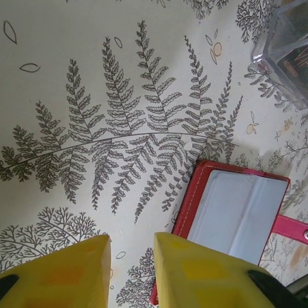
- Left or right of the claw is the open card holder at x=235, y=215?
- Going by the photo, right.
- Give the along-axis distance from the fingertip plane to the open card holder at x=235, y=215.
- Still 3 inches.
